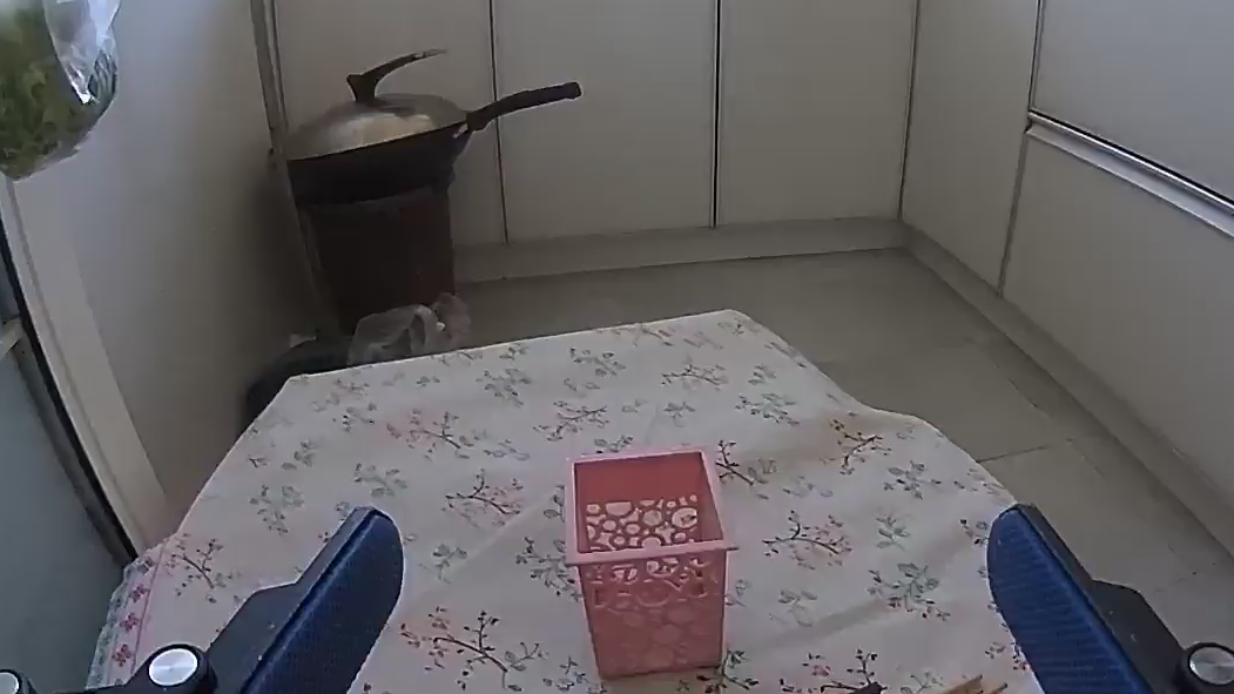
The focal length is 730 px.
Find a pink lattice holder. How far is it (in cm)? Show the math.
Position in the image: (636, 610)
Endpoints: (576, 569), (726, 554)
Size in the image = sqrt((726 - 576)**2 + (569 - 554)**2) = 151 px
Physical size ~ 6.8 cm
Depth = focal length * physical size / size in the image = 730 * 6.8 / 151 = 32.9 cm
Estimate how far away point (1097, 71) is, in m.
0.847
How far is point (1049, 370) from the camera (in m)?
1.095
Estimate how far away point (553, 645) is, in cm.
37.0
